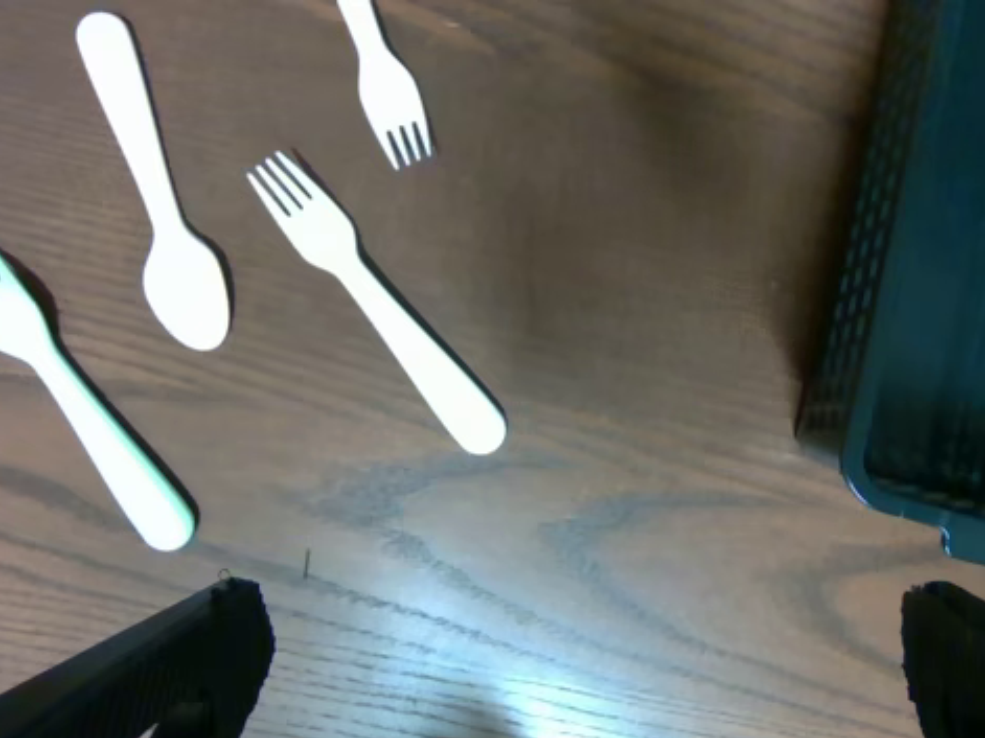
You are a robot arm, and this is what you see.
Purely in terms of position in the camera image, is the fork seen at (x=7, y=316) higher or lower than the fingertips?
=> Higher.
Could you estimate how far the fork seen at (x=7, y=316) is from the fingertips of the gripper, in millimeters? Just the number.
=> 319
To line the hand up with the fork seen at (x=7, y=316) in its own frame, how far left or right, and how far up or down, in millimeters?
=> 246 left, 32 down
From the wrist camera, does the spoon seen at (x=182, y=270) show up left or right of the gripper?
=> left
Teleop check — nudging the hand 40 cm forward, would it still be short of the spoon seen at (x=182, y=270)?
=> Nope.
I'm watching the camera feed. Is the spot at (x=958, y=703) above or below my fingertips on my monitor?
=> Below.
